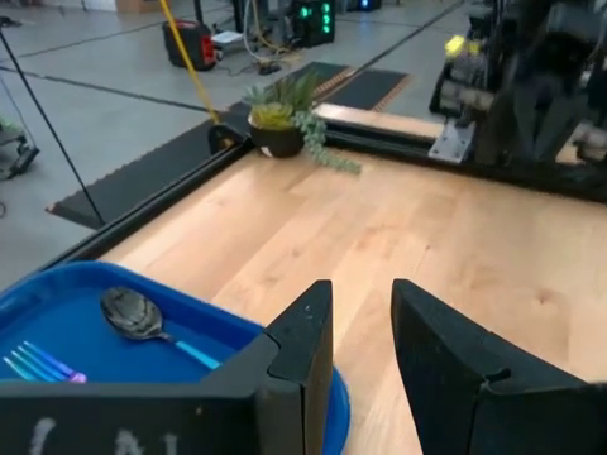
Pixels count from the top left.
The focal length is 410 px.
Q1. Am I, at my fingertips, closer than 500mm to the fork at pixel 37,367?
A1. Yes

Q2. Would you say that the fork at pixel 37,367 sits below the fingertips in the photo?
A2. Yes.

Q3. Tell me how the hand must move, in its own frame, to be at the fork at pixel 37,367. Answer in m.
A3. Move 0.25m left, 0.17m down and 0.18m forward.

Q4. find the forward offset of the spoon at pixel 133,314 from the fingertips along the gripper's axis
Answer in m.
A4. 0.23m ahead.

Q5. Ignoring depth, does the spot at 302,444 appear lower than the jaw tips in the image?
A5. Yes.

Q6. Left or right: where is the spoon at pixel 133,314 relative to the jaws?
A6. Left.

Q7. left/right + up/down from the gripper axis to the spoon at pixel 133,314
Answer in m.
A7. Shift 0.19m left and 0.15m down.

